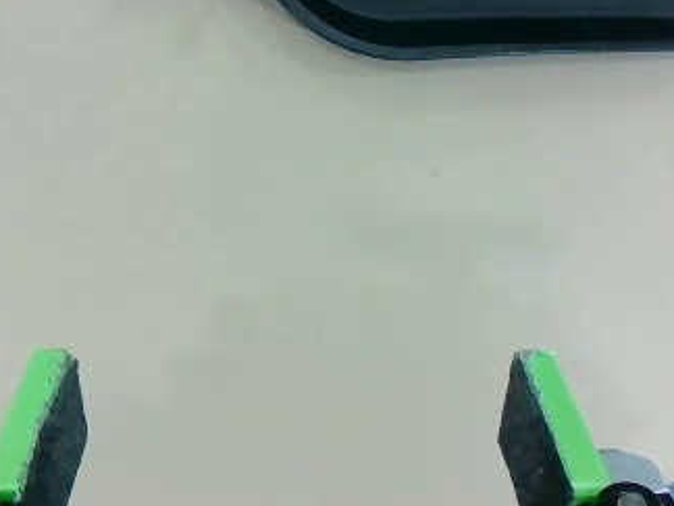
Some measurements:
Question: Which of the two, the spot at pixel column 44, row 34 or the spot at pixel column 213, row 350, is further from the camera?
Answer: the spot at pixel column 213, row 350

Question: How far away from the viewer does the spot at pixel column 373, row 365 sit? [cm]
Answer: about 30.5 cm

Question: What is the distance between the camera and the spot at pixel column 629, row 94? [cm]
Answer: about 31.2 cm

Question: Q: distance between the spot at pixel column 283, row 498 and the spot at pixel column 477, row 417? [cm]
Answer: about 9.3 cm

